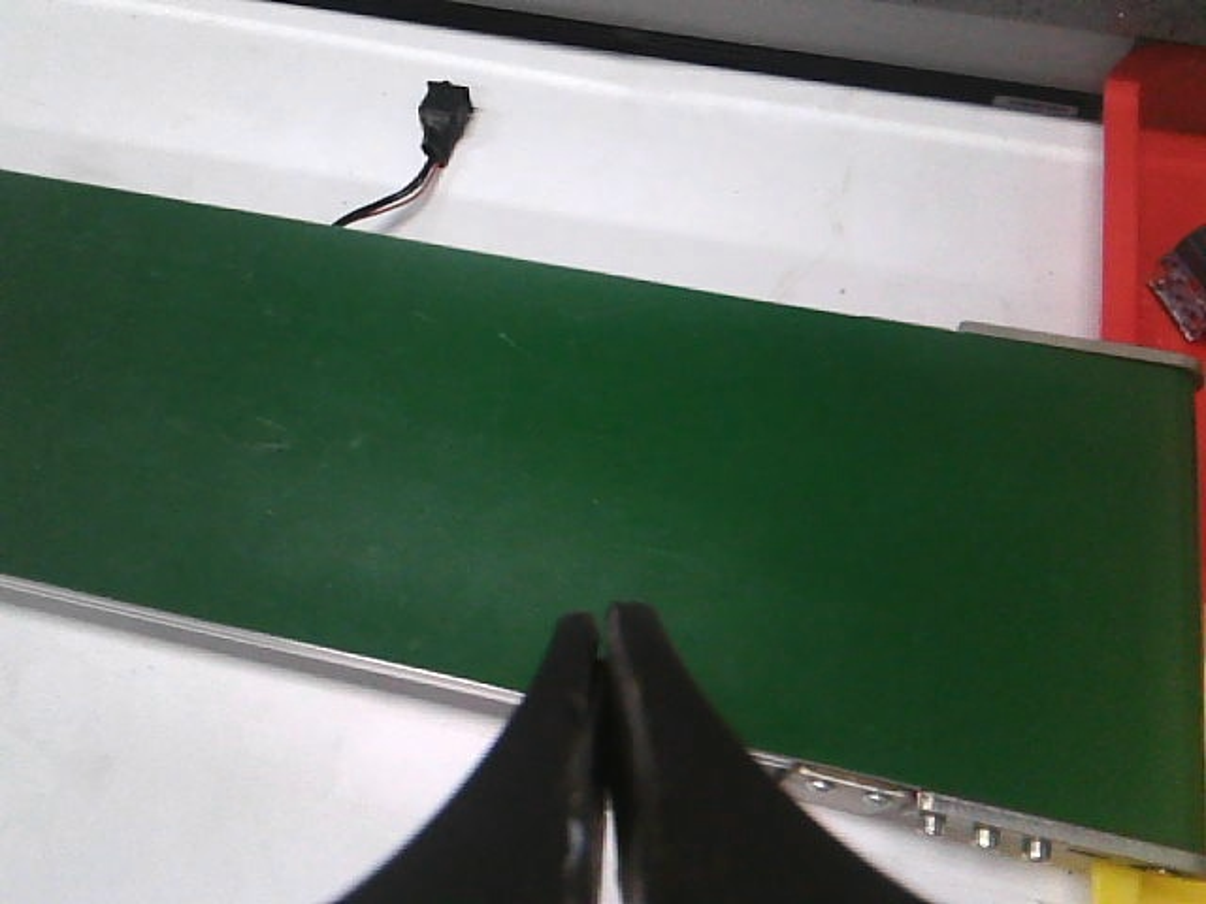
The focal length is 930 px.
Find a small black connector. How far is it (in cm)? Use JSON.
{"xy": [445, 112], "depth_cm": 43.8}
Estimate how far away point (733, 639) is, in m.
0.275
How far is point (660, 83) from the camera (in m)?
0.457
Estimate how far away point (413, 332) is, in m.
0.322
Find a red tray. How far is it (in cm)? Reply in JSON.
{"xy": [1157, 85], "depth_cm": 40.7}
